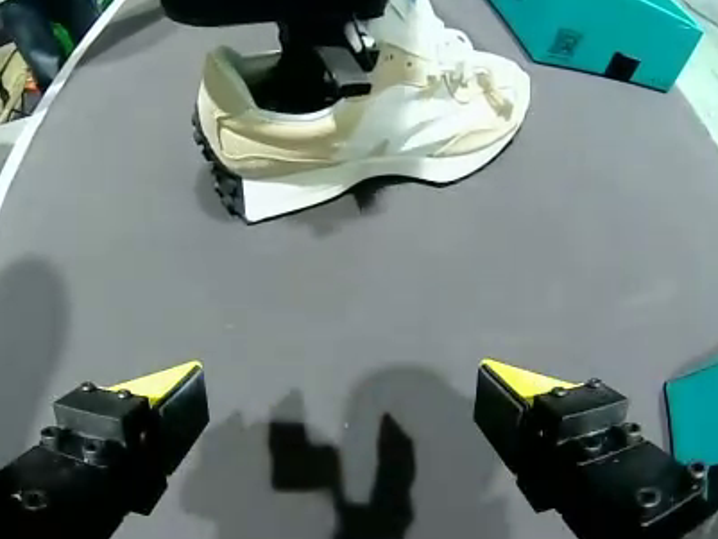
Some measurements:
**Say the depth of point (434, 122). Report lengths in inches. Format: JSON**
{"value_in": 9.8}

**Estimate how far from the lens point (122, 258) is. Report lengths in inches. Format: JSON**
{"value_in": 9.9}

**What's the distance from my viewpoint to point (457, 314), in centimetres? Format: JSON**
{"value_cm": 25.3}

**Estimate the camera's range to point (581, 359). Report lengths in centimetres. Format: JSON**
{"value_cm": 24.2}

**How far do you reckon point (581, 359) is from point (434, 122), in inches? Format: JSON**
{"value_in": 8.0}

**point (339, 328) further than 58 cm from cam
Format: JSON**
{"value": false}

